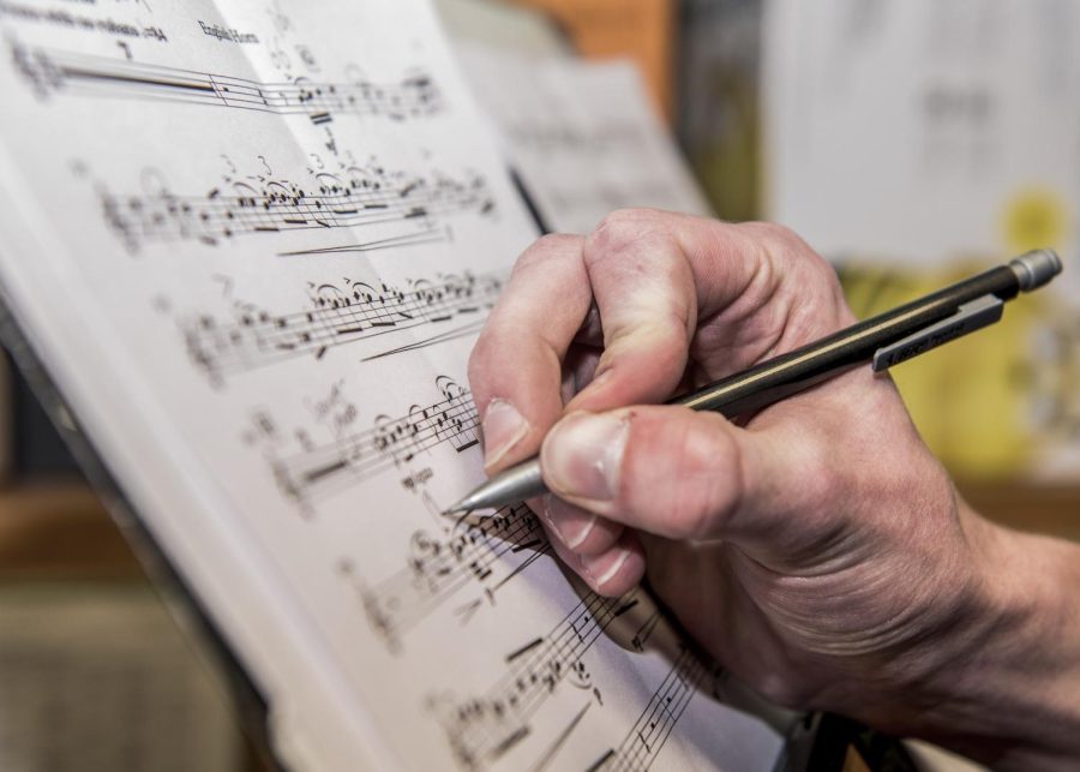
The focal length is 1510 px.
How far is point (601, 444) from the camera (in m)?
0.25
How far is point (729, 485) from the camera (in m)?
0.25
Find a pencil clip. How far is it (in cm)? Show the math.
Position in the image: (941, 331)
Edges: (873, 365), (1003, 301)
Span in the image = √((1003 − 873)² + (365 − 301)²) = 145 px
Real span ≈ 3.0 cm
Distance from the camera = focal length × real span / span in the image = 1510 × 3.0 / 145 = 31.2 cm
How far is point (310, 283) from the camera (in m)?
0.26
